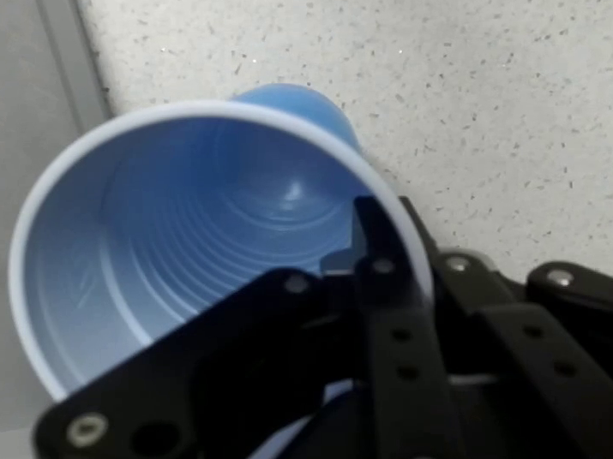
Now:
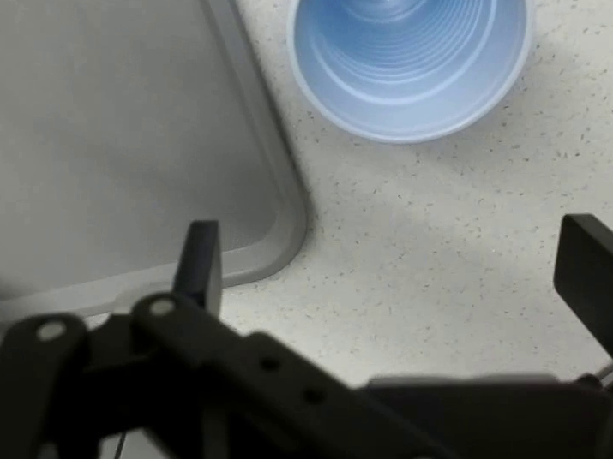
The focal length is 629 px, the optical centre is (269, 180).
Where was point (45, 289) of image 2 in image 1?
out of view
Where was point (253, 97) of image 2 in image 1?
hidden
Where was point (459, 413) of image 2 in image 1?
on the gripper
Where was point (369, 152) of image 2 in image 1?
hidden
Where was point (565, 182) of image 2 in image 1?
hidden
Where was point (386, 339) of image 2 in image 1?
out of view
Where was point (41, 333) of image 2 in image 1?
on the gripper
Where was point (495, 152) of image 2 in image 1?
hidden
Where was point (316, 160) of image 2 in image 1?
hidden
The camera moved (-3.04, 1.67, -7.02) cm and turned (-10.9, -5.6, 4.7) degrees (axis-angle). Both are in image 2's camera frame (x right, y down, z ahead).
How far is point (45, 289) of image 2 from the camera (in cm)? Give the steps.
Same point in image 1: out of view, so can't triangulate
Estimated depth ≈ 47.2 cm
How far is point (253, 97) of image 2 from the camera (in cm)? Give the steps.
Same point in image 1: hidden, so can't triangulate
Estimated depth ≈ 36.8 cm
